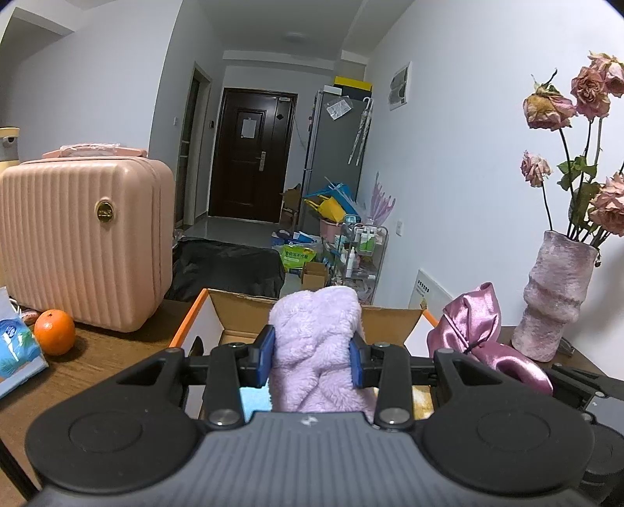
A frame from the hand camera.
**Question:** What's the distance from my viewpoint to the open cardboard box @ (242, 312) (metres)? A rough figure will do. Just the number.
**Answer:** 0.39

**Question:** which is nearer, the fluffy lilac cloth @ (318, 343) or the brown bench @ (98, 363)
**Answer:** fluffy lilac cloth

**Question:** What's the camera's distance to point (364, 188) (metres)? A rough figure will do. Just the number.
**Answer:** 2.63

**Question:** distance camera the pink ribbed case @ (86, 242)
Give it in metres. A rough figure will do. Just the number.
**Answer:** 0.28

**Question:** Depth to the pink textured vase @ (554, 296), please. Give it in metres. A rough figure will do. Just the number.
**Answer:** 0.38

